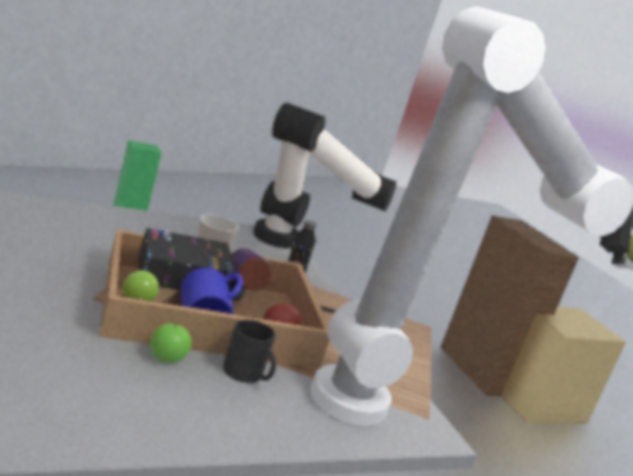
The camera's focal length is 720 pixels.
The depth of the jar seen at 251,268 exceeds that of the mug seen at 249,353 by 0.18 m.
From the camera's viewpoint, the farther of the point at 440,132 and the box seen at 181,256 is the box seen at 181,256.
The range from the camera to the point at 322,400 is 1.22 m.
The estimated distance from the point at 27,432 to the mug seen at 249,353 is 0.37 m.
